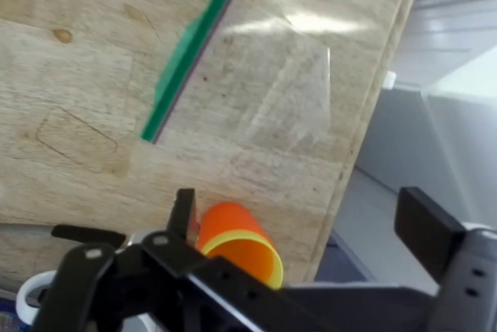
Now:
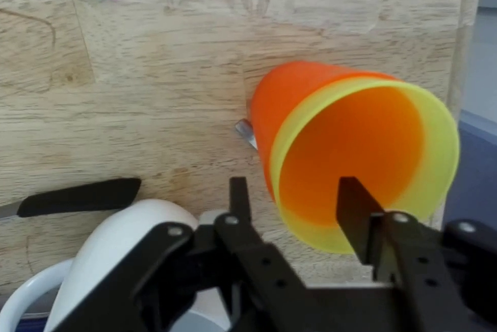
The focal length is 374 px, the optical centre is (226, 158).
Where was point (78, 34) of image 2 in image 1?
[128, 152]
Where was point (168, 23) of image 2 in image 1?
[176, 162]
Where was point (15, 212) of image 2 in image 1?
[45, 231]
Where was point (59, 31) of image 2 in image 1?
[119, 148]
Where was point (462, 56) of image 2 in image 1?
[325, 230]
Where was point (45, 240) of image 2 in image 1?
[53, 253]
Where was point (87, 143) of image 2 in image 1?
[106, 206]
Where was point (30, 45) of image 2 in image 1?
[101, 149]
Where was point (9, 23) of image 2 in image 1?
[96, 136]
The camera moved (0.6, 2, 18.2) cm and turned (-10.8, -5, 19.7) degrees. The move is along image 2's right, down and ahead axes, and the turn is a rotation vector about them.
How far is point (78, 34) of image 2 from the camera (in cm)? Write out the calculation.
Same point in image 1: (128, 152)
Lens distortion: small
With the camera's turn undone = (128, 152) rotated by (10.8, 5, -19.7) degrees = (152, 111)
Parallax in y = 111 − 34 = 77 px
Pixels from centre = 111 − 158 = -47 px
Depth = (focal length × move down − pixels from centre × move ahead) / parallax = (374 × 2 − (-47) × 18.2) / 77 = (748 − (-855.4)) / 77 = 1603.4 / 77 = 20.8 cm
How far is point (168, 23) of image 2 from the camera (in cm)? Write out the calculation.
Same point in image 1: (176, 162)
Lens distortion: small
With the camera's turn undone = (176, 162) rotated by (10.8, 5, -19.7) degrees = (200, 104)
Parallax in y = 104 − 23 = 81 px
Pixels from centre = 104 − 158 = -54 px
Depth = (focal length × move down − pixels from centre × move ahead) / parallax = (374 × 2 − (-54) × 18.2) / 81 = (748 − (-982.8)) / 81 = 1730.8 / 81 = 21.4 cm
